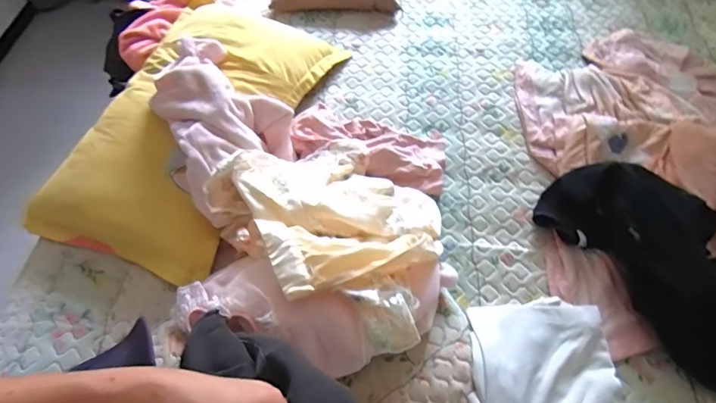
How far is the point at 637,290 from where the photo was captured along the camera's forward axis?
760 millimetres

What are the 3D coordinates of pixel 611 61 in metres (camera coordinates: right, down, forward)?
(0.643, -0.354, 1.080)

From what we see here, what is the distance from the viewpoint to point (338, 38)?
46.17 inches

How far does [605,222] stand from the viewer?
79.6 cm

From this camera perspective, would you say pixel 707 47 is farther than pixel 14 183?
No

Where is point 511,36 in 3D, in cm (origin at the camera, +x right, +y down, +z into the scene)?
(42.7, -45.8, 118.8)

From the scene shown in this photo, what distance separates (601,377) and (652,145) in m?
0.532

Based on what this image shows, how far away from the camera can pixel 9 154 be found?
1.711 m

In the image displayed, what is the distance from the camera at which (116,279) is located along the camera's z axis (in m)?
0.802

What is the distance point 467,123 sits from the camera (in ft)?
3.328

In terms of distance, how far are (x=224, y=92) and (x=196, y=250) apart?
0.302 metres

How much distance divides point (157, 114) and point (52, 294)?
385mm

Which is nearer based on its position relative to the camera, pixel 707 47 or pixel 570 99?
pixel 570 99

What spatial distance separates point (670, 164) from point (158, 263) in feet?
3.465

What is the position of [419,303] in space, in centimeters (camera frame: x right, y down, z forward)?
(9.2, 15.2, 63.5)

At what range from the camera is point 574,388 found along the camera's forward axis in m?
0.687

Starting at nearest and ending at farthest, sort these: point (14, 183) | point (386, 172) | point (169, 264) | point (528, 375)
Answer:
point (528, 375) < point (169, 264) < point (386, 172) < point (14, 183)

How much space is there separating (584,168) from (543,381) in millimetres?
433

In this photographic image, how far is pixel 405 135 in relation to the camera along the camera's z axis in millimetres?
959

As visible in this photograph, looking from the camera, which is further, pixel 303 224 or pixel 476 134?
pixel 476 134

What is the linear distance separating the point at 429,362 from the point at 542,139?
23.29 inches

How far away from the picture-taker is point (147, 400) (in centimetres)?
30.2

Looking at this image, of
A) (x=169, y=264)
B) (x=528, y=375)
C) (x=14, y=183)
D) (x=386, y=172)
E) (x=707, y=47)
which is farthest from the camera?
(x=14, y=183)
